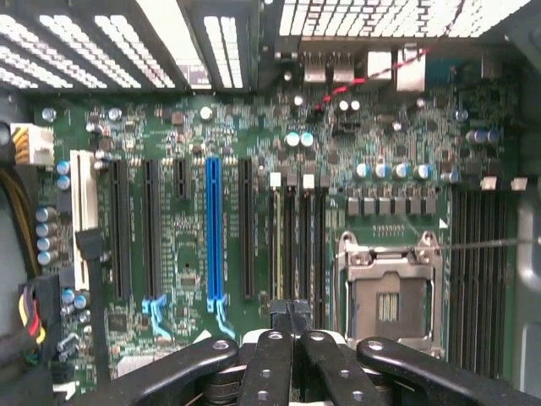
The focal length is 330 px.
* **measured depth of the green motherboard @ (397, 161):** 22.4 cm
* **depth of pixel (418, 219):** 22.7 cm
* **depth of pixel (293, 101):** 21.1 cm
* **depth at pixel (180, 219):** 22.1 cm
